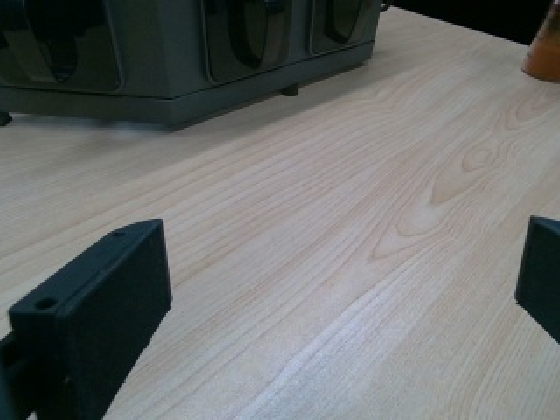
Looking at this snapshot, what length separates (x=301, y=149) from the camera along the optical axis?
0.292 metres

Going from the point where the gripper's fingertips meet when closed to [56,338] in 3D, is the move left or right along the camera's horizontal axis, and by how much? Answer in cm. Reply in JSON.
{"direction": "left", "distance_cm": 5.0}

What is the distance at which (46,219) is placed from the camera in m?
0.224

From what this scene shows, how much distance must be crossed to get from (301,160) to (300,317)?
135mm

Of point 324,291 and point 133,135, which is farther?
point 133,135

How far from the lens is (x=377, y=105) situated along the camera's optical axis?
35.7 centimetres

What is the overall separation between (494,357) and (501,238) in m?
0.086

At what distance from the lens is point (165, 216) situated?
230mm

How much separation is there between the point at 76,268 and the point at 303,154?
22.9 cm

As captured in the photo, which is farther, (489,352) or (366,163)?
(366,163)

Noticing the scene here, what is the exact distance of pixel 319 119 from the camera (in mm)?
331

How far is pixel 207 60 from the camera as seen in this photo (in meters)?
0.289

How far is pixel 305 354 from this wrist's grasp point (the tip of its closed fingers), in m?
0.076

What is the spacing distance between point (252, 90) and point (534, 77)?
13.62 inches

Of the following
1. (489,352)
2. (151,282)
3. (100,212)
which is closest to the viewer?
(151,282)

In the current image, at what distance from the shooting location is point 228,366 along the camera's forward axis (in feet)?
0.522

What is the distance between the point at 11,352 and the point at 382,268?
0.564 ft

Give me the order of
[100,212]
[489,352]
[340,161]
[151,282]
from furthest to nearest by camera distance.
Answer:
[340,161]
[100,212]
[489,352]
[151,282]

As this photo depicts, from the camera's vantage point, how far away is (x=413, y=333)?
0.173 meters

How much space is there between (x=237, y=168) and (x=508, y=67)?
15.77 inches

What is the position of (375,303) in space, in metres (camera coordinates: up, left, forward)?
(-0.046, -0.047, 0.186)

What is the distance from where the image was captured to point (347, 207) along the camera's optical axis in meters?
0.241

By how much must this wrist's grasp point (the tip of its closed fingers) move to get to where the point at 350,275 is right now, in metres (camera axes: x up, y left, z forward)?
(-0.027, -0.021, 0.086)

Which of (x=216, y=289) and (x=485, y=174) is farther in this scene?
(x=485, y=174)

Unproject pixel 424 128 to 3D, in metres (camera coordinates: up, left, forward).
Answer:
(0.071, -0.127, 0.327)

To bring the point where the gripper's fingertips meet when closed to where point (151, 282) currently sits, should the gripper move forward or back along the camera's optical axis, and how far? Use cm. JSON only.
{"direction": "back", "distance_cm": 2.7}

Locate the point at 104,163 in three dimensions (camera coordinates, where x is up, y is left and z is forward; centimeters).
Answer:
(3.2, 12.0, 26.8)
